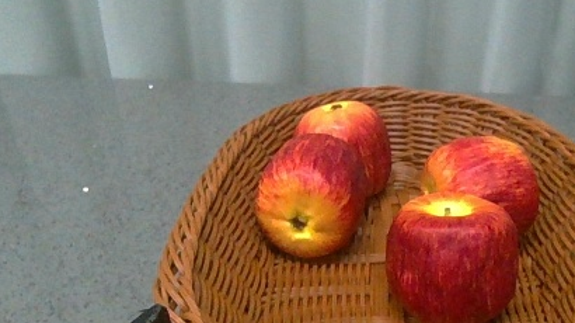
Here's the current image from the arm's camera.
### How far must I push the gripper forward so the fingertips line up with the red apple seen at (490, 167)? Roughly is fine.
21 centimetres

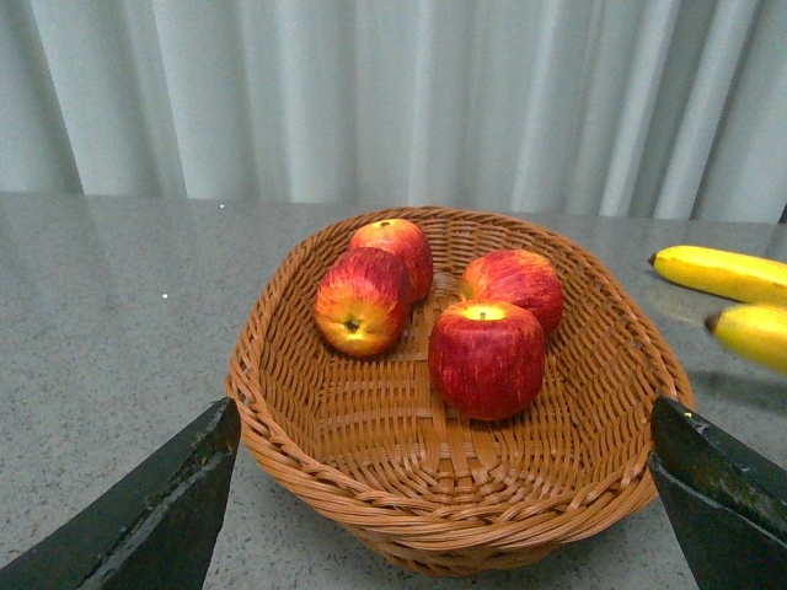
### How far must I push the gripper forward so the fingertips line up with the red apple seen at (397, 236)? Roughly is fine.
27 centimetres

